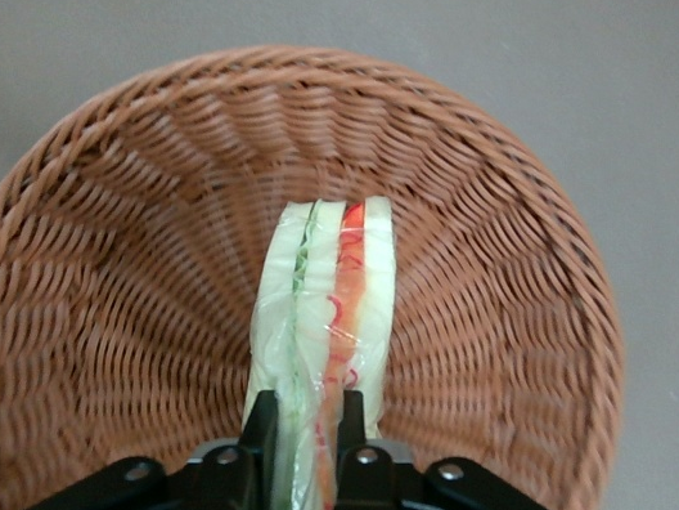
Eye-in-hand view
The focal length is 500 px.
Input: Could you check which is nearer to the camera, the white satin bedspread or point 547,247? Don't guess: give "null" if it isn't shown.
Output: null
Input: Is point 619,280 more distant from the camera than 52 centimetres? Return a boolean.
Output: False
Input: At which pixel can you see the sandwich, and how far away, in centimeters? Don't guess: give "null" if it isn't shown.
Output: 327,317, 16.5 centimetres
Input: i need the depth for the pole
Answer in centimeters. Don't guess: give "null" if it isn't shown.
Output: null
